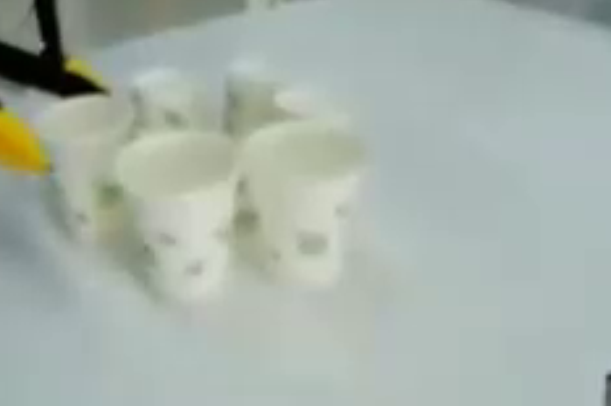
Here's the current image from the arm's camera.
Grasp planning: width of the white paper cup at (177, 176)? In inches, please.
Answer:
~2.2 in
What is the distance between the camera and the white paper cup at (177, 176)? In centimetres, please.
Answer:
~31.5 cm
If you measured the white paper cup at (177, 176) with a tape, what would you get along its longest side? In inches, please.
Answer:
~4.1 in
